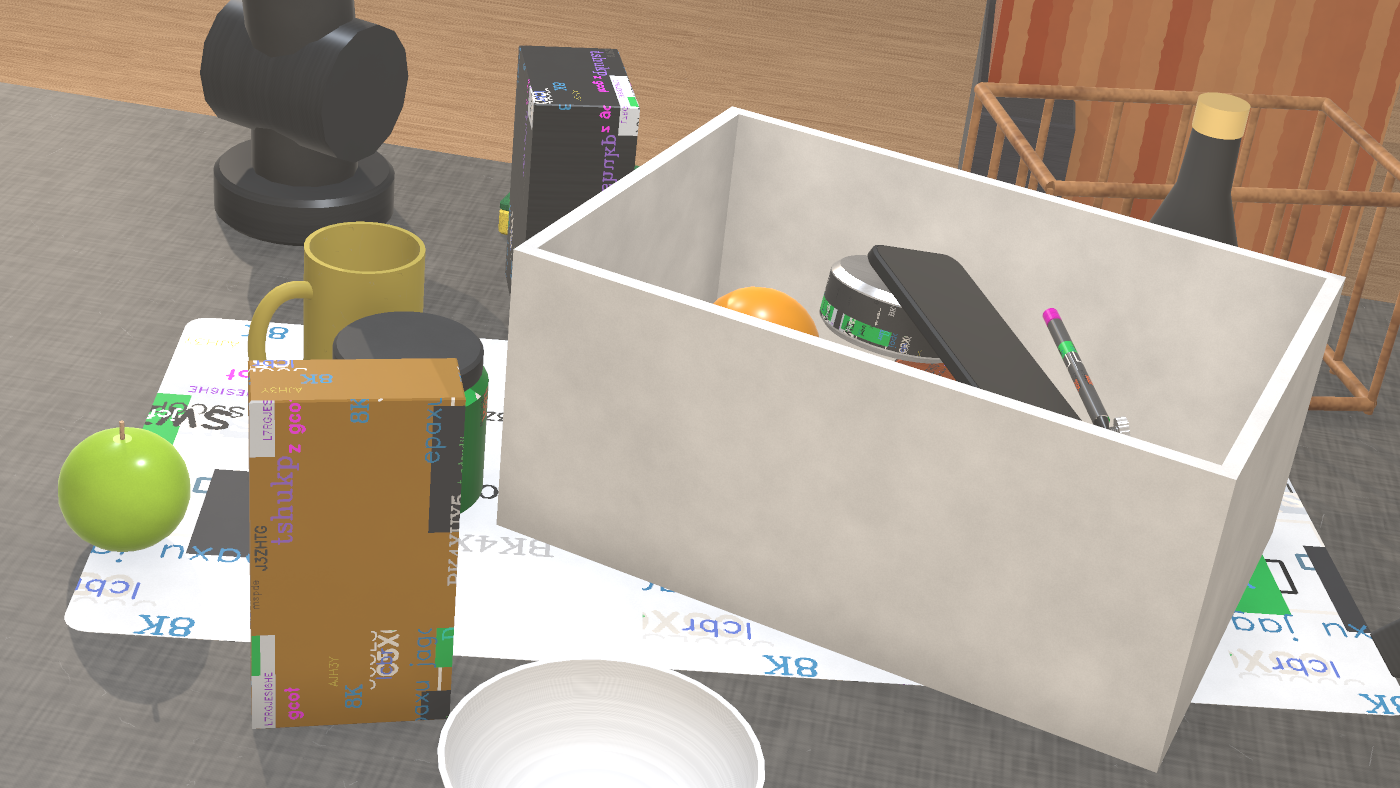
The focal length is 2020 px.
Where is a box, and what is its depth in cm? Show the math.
Pixel: (353, 538)
Opposite edges: (249, 544), (458, 542)
Size in the image = sqrt((458 - 249)^2 + (544 - 542)^2) = 209 px
Physical size ≈ 9.3 cm
Depth = focal length * physical size / size in the image = 2020 * 9.3 / 209 = 89.9 cm
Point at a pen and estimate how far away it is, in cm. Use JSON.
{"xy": [1076, 369], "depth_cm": 107.7}
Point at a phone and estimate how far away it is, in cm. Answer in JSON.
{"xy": [964, 326], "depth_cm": 107.3}
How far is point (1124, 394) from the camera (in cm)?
119.6
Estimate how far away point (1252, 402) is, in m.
1.162
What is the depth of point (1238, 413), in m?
1.168
